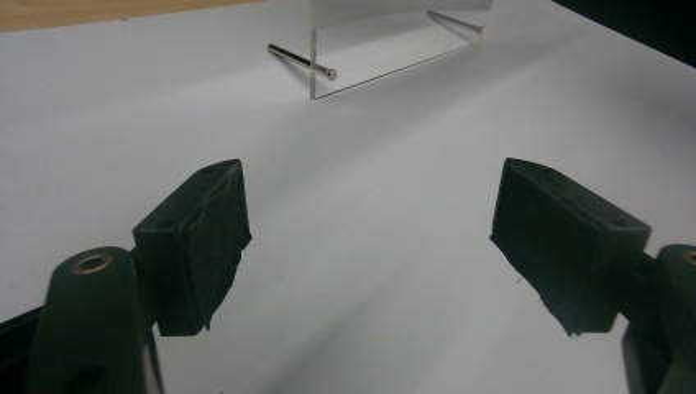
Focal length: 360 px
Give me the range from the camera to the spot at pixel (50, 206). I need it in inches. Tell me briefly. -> Roughly 6.4 inches from the viewpoint.
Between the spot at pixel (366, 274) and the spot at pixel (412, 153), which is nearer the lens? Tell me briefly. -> The spot at pixel (366, 274) is the nearer one.
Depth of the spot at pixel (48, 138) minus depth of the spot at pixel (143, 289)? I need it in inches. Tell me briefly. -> 4.7 inches behind.
